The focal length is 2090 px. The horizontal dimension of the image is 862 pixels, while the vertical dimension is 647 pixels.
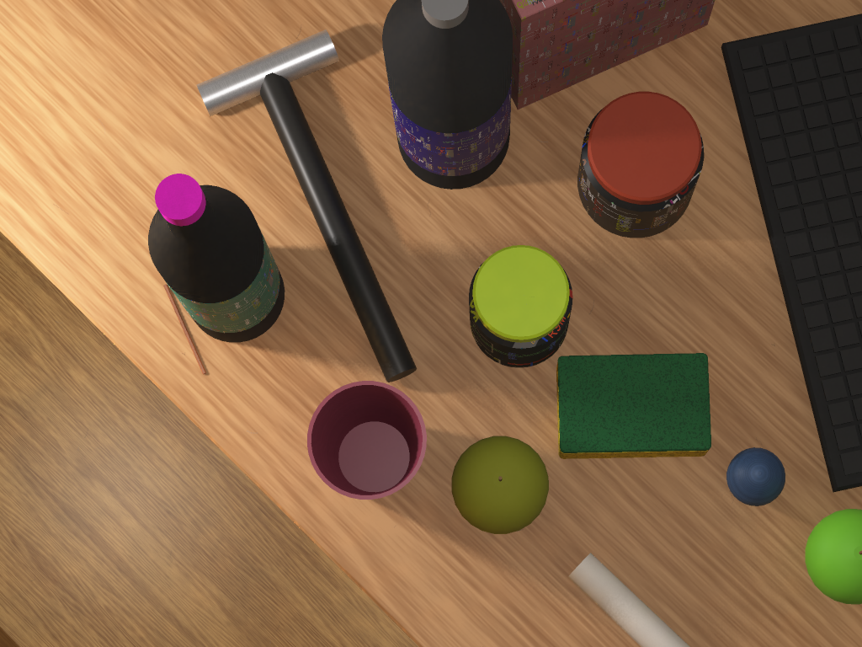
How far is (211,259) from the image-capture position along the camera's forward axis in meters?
1.40

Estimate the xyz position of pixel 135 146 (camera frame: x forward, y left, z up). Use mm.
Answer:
(1639, 232, 139)

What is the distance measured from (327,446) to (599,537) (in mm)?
217

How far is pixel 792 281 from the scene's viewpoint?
1.59 meters

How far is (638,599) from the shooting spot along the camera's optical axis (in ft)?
5.06

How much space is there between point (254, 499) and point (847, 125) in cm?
92.9

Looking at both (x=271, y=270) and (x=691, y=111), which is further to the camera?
(x=691, y=111)

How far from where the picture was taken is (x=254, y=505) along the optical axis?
7.539ft

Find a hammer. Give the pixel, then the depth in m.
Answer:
(316,181), 1.603 m

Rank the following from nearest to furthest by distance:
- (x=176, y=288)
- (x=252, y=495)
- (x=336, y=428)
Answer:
(x=176, y=288), (x=336, y=428), (x=252, y=495)

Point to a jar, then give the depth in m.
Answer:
(519, 306), 1.495 m

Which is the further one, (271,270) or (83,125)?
(83,125)

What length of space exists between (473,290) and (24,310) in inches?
38.48

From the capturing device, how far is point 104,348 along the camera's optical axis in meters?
2.34

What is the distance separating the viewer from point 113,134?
1641mm

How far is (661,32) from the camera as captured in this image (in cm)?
160.6

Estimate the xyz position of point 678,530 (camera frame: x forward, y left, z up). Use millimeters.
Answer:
(1569, -186, -155)

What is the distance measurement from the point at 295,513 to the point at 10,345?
85.3cm

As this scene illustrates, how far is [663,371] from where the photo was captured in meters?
1.55
